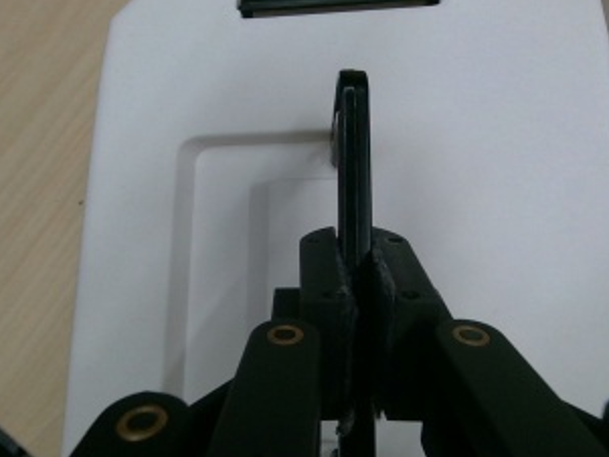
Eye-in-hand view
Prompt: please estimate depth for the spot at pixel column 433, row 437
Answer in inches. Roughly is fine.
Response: Roughly 3 in

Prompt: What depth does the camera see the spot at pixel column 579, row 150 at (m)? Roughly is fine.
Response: Roughly 0.12 m

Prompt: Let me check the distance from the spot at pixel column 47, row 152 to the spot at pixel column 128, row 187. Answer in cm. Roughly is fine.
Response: Roughly 15 cm

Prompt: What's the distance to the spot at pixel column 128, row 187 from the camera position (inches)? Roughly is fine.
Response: Roughly 6 in

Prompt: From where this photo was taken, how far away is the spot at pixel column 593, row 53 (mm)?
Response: Roughly 123 mm

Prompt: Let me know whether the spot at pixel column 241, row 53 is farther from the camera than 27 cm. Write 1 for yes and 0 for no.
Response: 0

